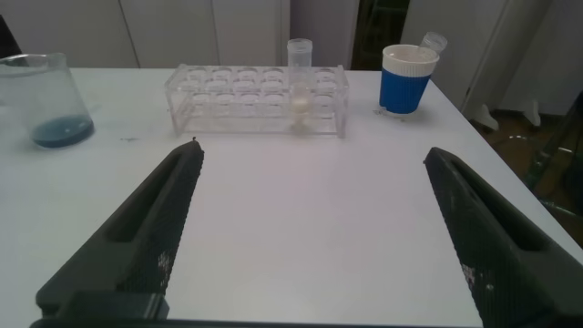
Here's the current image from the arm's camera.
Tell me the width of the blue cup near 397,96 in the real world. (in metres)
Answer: 0.063 m
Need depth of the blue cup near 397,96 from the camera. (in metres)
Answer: 0.438 m
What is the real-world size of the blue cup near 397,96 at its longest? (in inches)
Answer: 4.1 in
